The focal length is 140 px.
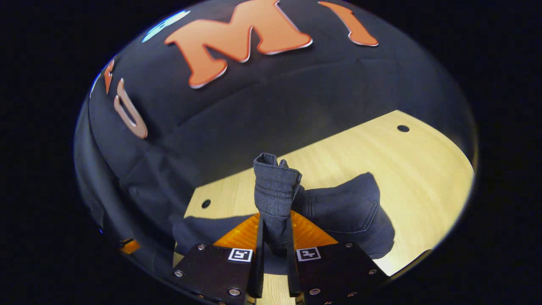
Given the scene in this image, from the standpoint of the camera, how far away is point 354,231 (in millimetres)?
135

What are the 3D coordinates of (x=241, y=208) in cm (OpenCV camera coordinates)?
(-8.2, 16.4, 34.5)

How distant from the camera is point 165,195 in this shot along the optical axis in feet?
1.399

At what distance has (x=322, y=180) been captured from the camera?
32.0cm

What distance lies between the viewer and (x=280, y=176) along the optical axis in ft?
0.347

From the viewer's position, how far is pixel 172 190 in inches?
17.09

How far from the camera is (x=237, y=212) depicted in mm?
338

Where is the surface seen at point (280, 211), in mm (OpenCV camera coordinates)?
(7, 54, 109)

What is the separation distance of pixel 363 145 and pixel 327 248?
0.386 meters

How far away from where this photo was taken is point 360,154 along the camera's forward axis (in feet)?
1.073

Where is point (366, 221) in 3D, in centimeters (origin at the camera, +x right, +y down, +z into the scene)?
(13.2, 10.4, 13.5)

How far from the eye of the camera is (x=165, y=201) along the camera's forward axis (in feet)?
1.439

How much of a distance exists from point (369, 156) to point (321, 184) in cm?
16.4

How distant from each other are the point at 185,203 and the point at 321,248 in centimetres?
60.4

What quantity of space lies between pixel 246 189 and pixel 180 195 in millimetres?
319

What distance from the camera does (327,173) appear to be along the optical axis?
329 mm
